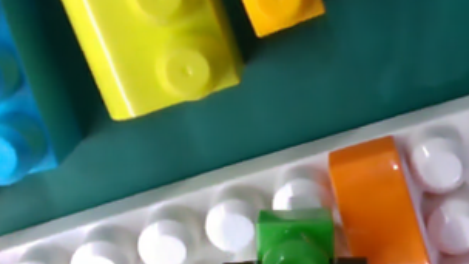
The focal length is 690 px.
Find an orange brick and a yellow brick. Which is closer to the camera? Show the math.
Orange brick: at (381, 223), depth ≈ 30.8 cm
Yellow brick: at (145, 11), depth ≈ 27.2 cm
Comparison: 27.2 < 30.8
Answer: yellow brick
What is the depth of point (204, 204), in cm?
33.0
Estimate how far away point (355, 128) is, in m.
0.346
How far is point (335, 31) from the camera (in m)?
0.334
